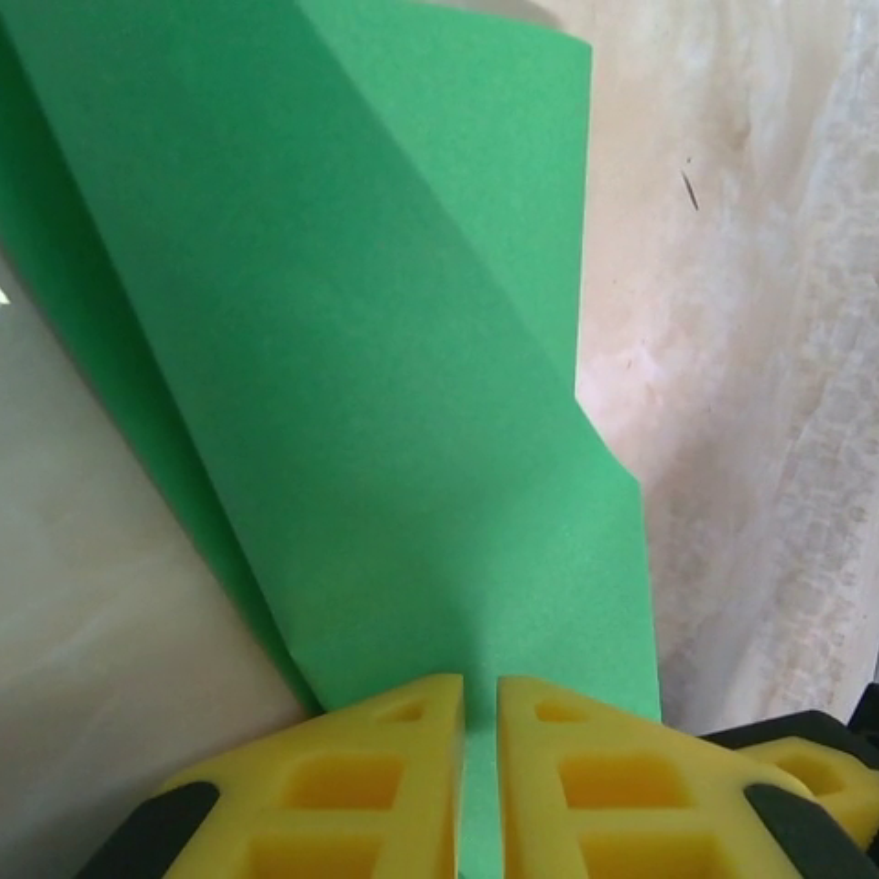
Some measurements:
(1) How far should the hand move laterally to line up with the green paper sheet at (330, 191)?
Solution: 14 millimetres to the left
